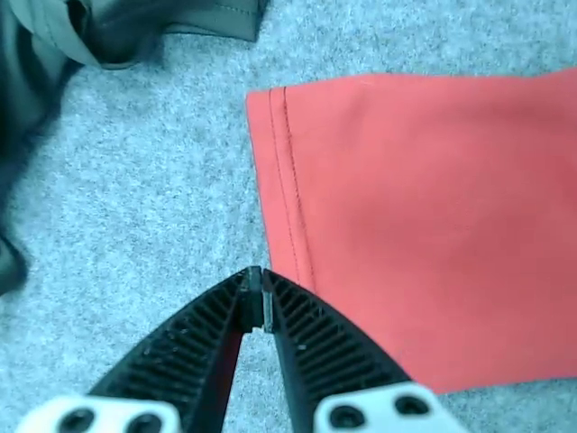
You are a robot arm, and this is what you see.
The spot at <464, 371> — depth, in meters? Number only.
0.189

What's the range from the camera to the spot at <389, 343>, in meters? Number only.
0.190

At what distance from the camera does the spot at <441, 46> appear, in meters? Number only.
0.181

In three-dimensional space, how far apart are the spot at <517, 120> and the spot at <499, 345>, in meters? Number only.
0.101

